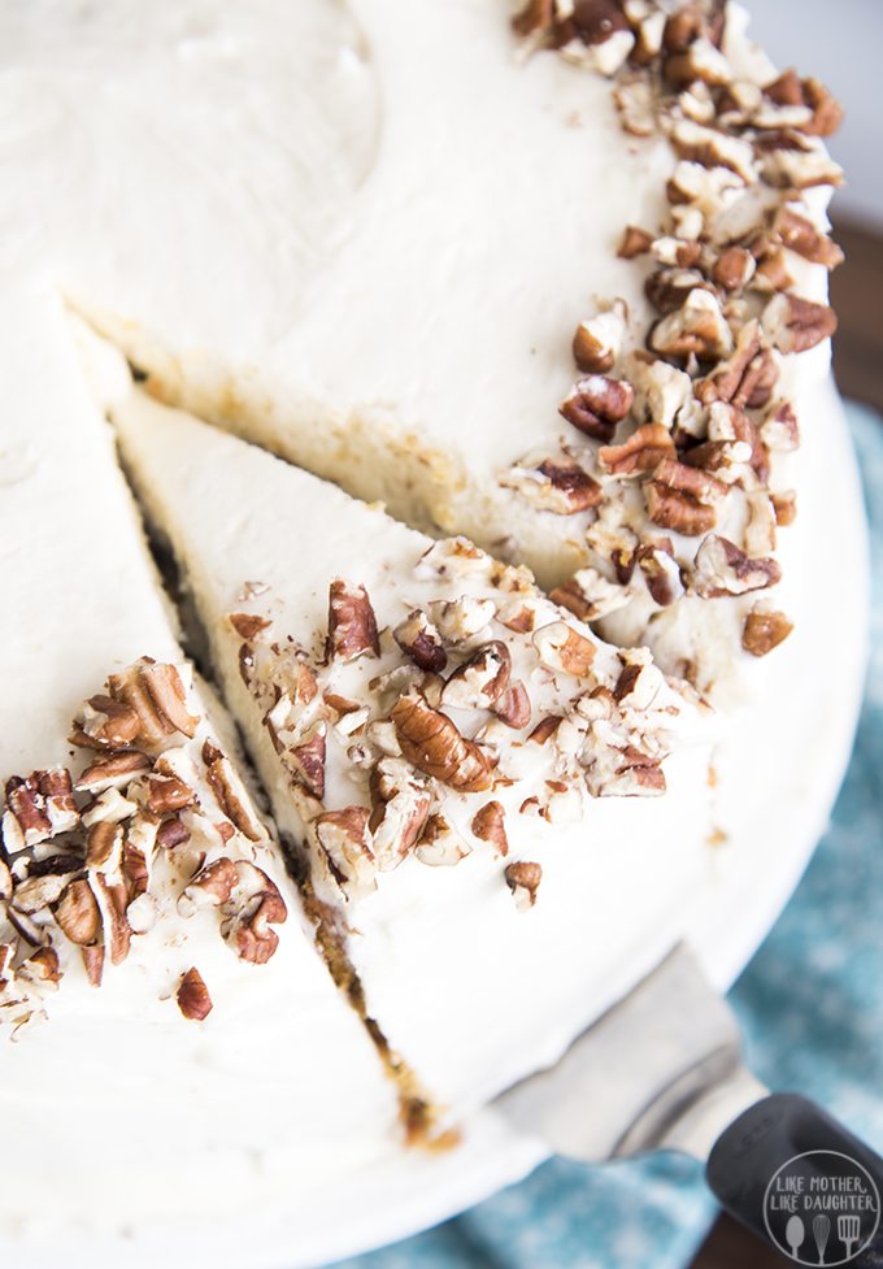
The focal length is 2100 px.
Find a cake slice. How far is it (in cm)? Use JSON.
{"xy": [434, 760], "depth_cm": 33.5}
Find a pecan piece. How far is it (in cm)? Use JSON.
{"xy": [439, 746], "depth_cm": 33.4}
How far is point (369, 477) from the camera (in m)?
0.397
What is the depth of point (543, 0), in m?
0.396
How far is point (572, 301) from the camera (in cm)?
38.3
